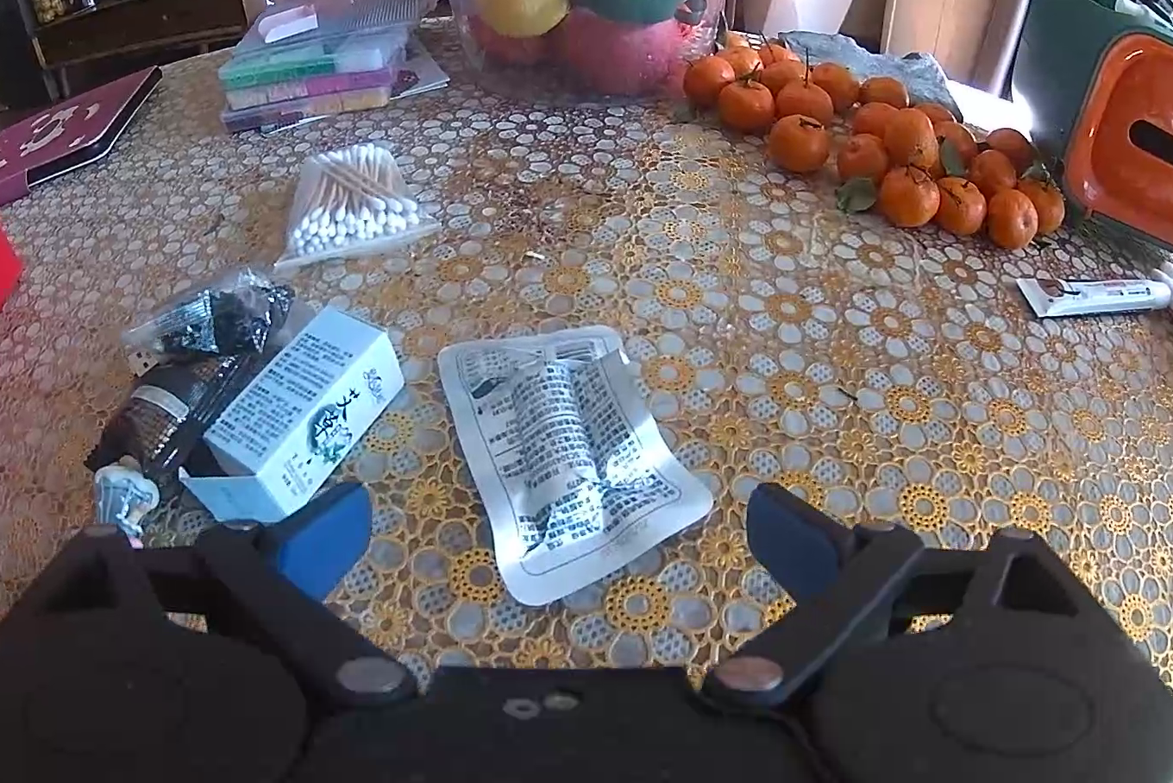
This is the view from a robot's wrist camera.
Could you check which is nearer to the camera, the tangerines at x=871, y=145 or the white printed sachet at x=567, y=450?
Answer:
The white printed sachet is closer to the camera.
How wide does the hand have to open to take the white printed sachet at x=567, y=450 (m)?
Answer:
Just about 0.062 m.
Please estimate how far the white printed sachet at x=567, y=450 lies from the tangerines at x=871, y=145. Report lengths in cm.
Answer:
It comes to 24.8 cm.
